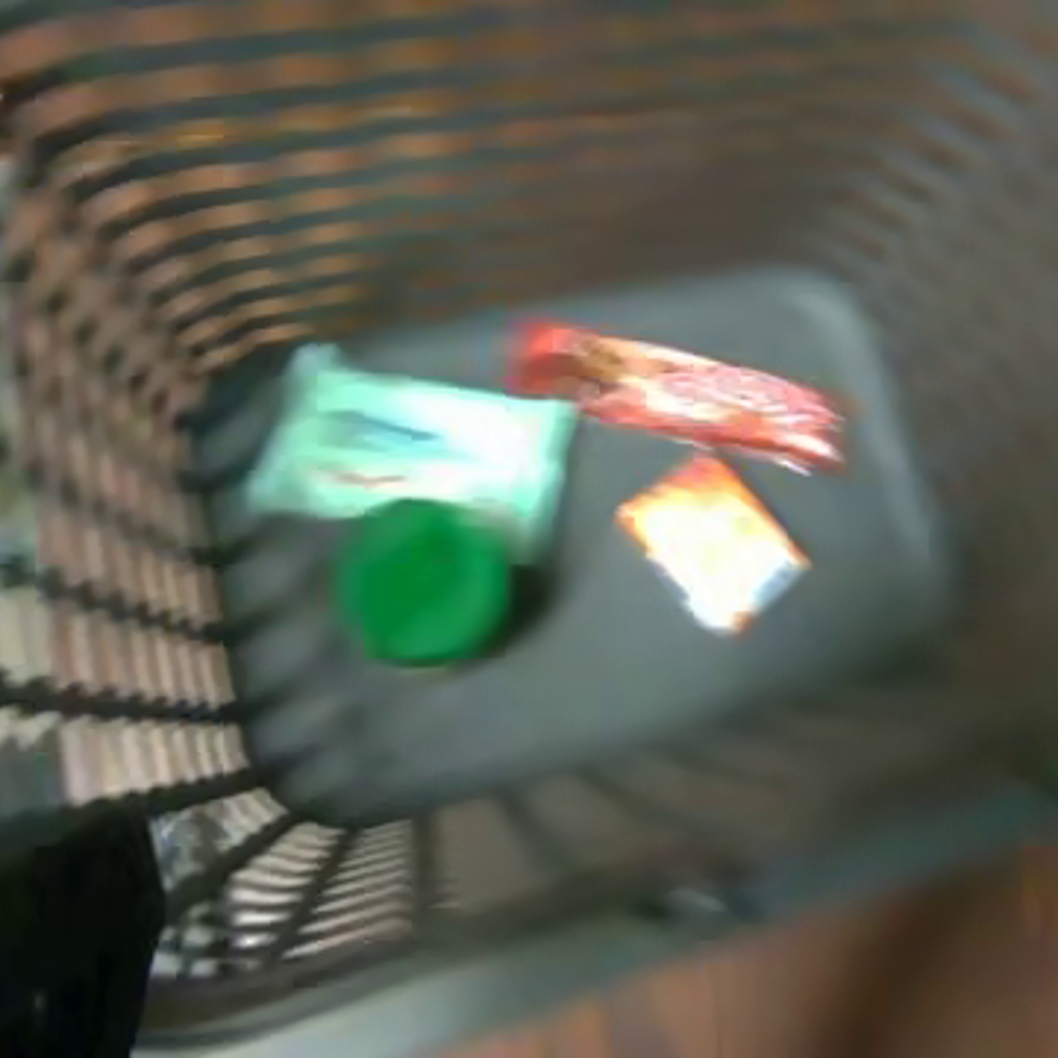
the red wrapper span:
176 mm
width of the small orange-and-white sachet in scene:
81 mm
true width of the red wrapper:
47 mm
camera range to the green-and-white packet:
445 mm
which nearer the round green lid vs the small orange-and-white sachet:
The round green lid
